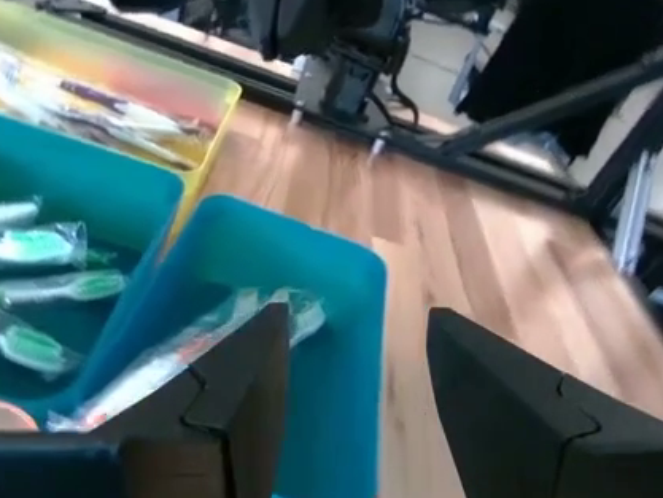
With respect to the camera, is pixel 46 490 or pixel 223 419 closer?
pixel 46 490

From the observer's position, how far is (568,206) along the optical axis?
692 mm

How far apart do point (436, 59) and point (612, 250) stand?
3.584 metres

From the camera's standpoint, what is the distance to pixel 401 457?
12.16 inches

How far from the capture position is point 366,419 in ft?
0.823

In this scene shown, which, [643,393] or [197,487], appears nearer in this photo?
[197,487]

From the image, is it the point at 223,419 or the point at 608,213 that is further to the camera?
the point at 608,213

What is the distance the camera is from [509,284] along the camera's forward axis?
50.7 cm

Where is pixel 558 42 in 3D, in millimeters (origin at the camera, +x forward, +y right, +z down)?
(1985, 868, -791)

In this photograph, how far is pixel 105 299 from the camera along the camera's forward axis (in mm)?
313

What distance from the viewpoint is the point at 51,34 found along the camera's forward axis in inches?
18.04

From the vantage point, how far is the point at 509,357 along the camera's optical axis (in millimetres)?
80

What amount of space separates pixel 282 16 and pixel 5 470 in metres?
0.175

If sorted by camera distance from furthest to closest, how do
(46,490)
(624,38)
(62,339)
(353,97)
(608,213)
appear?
(624,38), (608,213), (353,97), (62,339), (46,490)

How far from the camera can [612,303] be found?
1.803 feet

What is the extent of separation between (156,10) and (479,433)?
9.88 inches

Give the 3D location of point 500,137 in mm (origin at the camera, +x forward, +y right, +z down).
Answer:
(638, 206, -137)

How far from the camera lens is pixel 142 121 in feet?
1.484

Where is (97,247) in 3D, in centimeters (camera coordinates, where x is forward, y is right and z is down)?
(34.3, -15.9, -0.1)

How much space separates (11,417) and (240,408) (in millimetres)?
164

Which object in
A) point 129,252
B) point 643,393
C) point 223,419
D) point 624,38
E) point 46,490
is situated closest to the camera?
point 46,490

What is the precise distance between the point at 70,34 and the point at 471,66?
6.898 feet

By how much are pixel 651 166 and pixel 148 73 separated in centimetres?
59.1
